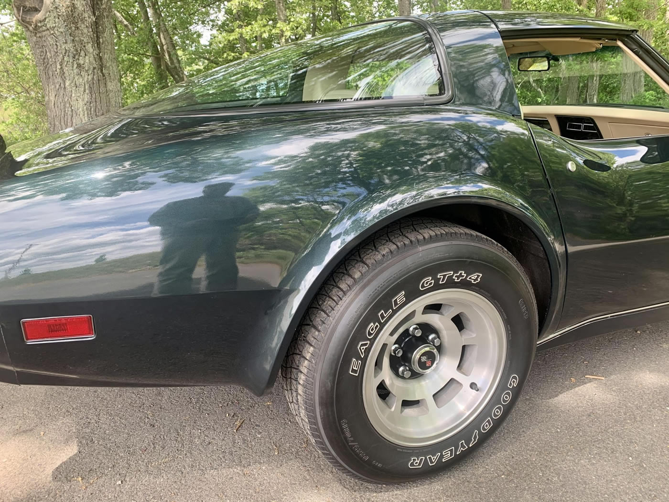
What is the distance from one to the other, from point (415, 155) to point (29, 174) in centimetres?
110

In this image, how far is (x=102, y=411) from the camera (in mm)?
2051

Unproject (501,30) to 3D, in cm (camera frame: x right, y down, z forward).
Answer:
(64, -84, 183)

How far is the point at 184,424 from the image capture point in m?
1.97

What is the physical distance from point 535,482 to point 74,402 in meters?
1.90

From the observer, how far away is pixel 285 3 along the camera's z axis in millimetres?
12875

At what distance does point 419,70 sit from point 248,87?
0.65 meters

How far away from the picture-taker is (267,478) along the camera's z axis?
1674 mm

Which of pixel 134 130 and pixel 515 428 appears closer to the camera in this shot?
pixel 134 130

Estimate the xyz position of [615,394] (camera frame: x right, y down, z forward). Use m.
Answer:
(1.23, 0.63, 2.09)

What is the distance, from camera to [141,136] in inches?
58.5

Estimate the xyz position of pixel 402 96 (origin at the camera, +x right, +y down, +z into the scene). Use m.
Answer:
(0.24, -0.54, 1.68)

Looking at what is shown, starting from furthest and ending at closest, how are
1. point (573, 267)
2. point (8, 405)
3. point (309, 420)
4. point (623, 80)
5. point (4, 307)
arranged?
point (623, 80) → point (8, 405) → point (573, 267) → point (309, 420) → point (4, 307)

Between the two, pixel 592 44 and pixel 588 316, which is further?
pixel 592 44

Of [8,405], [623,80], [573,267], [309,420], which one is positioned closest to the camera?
[309,420]

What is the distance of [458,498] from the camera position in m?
1.57

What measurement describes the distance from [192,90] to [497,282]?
56.7 inches

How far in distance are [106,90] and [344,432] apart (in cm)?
406

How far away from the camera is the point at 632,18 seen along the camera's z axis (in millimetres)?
8383

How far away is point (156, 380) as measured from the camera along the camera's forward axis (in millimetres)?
1410

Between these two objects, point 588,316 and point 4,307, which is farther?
point 588,316

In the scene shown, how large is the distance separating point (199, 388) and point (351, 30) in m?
1.80

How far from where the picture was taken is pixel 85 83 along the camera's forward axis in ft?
13.7
